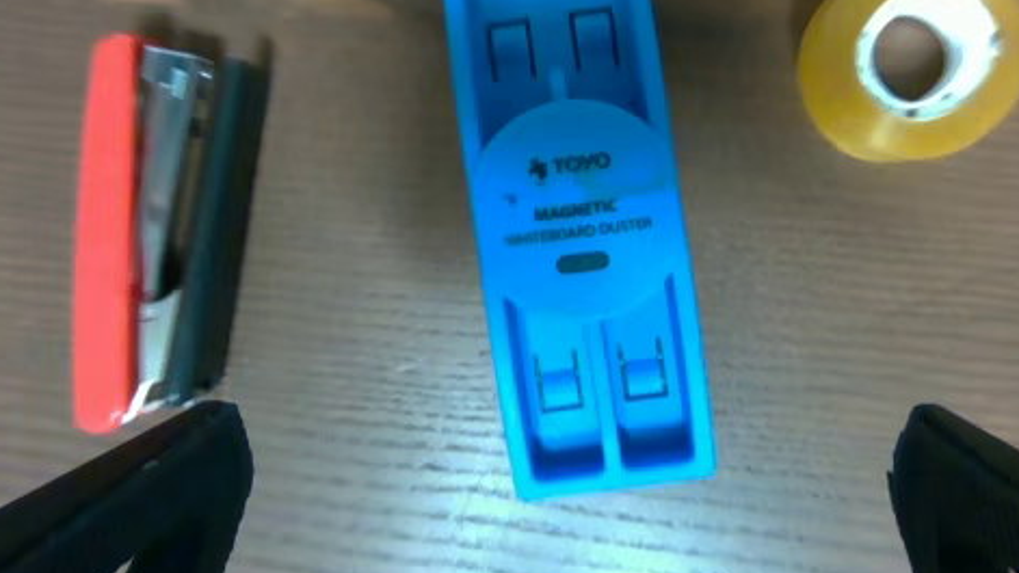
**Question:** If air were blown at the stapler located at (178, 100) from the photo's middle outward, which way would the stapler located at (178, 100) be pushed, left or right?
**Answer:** left

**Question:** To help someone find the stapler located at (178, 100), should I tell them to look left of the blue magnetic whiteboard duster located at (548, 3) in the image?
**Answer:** yes

